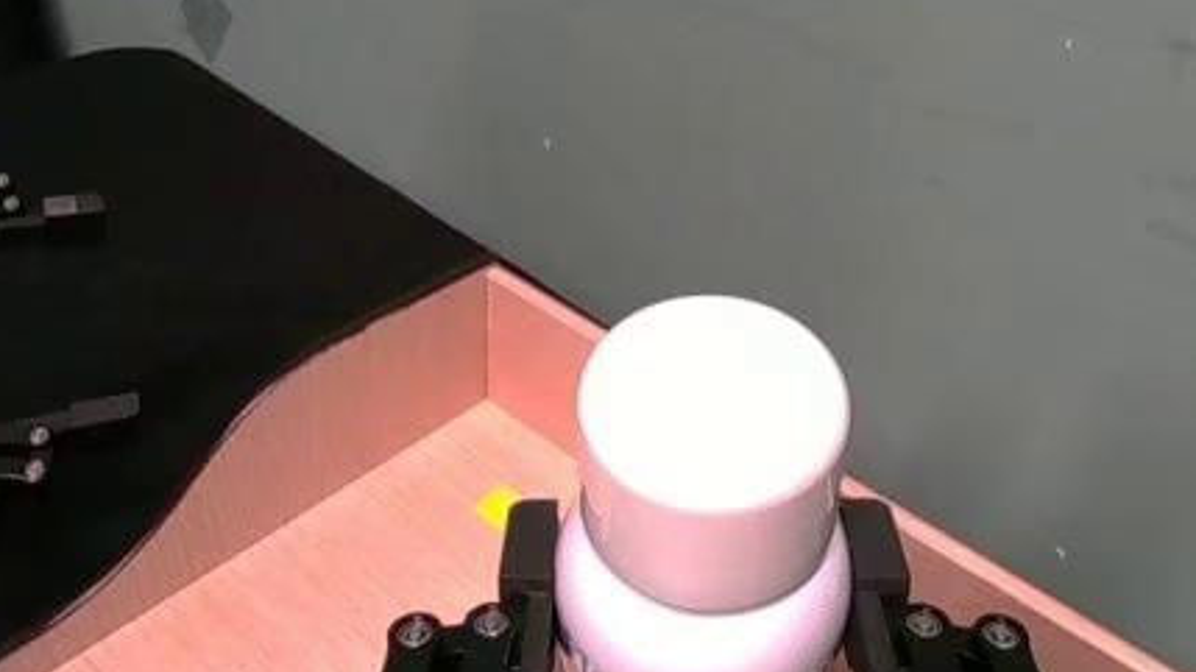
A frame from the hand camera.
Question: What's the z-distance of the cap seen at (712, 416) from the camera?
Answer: approx. 13.1 centimetres

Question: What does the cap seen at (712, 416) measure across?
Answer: approx. 3.0 centimetres

